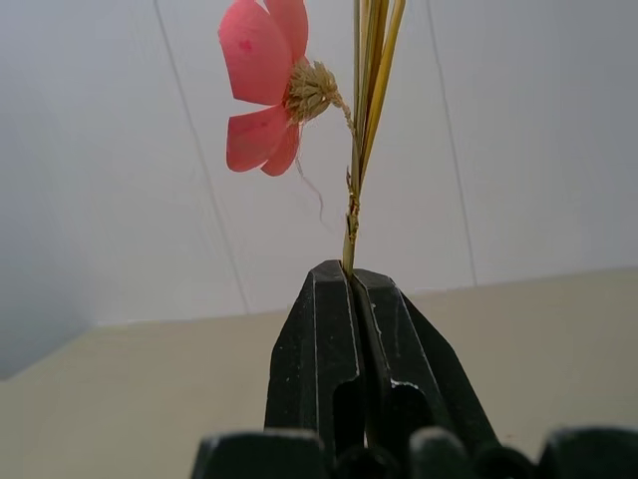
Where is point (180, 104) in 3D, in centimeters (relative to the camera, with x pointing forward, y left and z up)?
(68.3, 23.1, 23.6)

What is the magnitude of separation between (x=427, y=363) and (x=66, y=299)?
996 mm

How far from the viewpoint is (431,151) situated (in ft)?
1.92

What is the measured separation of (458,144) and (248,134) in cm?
54.3

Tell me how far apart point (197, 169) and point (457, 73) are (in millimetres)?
463

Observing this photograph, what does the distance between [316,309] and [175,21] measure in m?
0.71

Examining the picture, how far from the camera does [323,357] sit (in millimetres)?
61

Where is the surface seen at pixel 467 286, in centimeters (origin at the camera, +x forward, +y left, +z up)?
(61.8, -24.3, -7.5)

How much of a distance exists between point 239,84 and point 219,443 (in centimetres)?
7.5

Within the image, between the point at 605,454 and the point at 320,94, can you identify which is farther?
the point at 320,94

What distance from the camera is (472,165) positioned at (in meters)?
0.57

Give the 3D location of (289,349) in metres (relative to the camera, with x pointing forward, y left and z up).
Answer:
(0.065, 0.004, -0.018)

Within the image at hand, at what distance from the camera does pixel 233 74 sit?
0.09m

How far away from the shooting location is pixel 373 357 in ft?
0.21

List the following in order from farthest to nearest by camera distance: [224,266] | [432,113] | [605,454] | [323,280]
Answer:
[224,266] → [432,113] → [323,280] → [605,454]

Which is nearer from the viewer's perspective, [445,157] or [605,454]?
[605,454]

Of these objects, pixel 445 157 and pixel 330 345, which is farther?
pixel 445 157

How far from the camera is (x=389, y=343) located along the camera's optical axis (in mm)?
64

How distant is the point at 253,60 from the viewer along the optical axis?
0.298 ft

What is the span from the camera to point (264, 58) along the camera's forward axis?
0.09 meters

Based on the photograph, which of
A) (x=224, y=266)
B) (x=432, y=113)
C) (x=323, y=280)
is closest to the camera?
(x=323, y=280)

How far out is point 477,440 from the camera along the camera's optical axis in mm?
56

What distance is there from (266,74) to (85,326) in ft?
3.15
